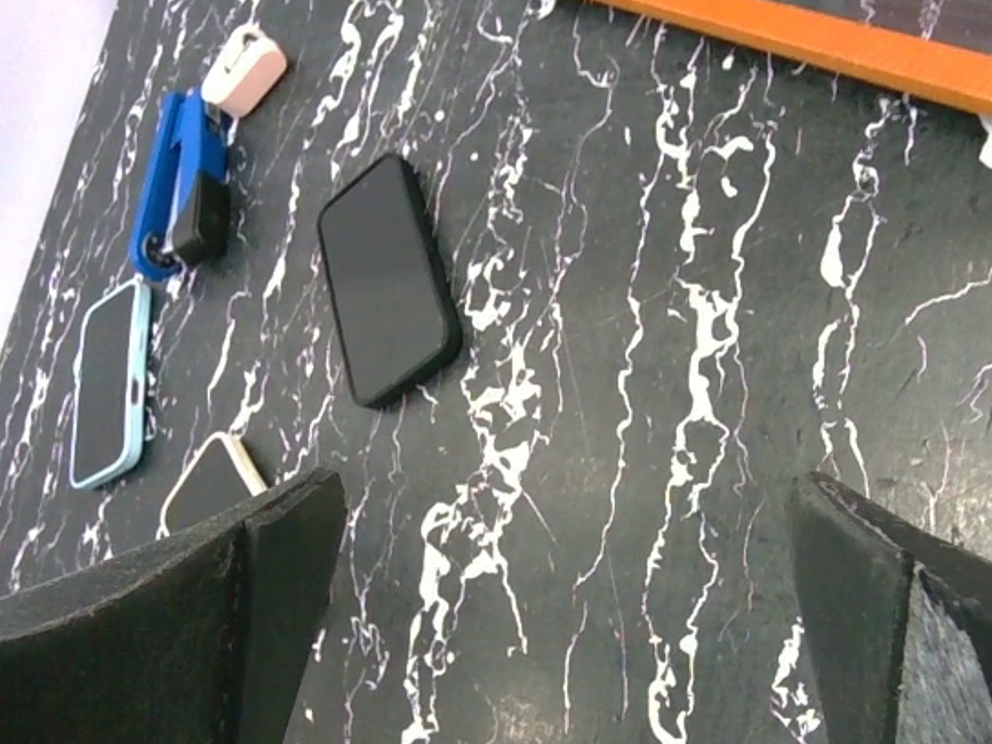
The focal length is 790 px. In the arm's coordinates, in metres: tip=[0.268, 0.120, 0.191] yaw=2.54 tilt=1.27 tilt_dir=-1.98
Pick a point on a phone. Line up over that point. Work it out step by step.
Phone: at (398, 321)
Spot straight below the gripper: (831, 576)
Gap right in the picture ~ -0.216 m
Gap up in the picture ~ 0.150 m
Picture right, in the arm's axes = (cos(yaw), sin(yaw)) = (cos(2.54), sin(2.54)) = (-0.824, 0.566)
Picture up, in the arm's axes = (-sin(yaw), cos(yaw)) = (-0.566, -0.824)
Move = gap right * picture right + gap up * picture up = -0.216 * (-0.824, 0.566) + 0.150 * (-0.566, -0.824) = (0.093, -0.246) m
Target = tip + move = (0.268, 0.120) + (0.093, -0.246) = (0.361, -0.126) m
Length of the move = sqrt(0.093**2 + (-0.246)**2) = 0.263 m
Lined up before the move (within 0.02 m)? 0.263 >= 0.02, so no
